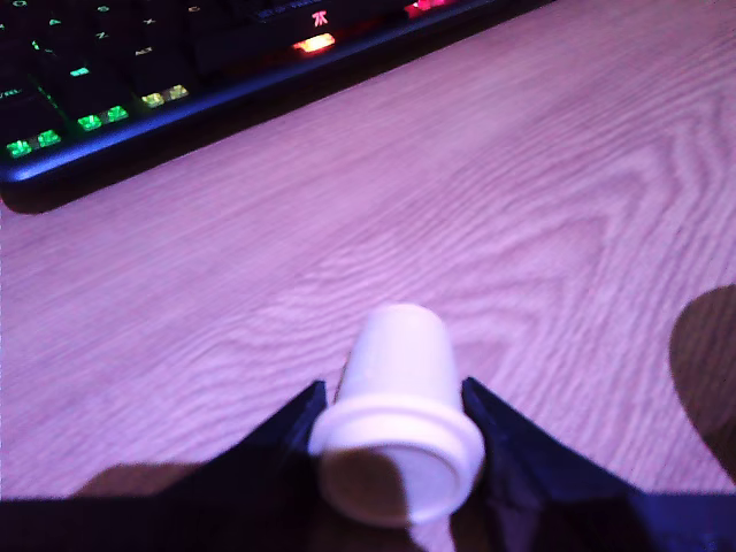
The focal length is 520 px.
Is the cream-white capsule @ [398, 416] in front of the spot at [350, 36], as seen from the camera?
yep

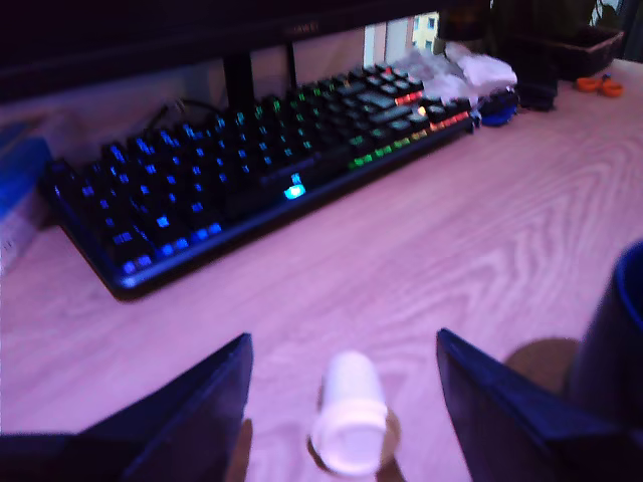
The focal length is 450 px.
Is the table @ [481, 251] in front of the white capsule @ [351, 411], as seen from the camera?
nope

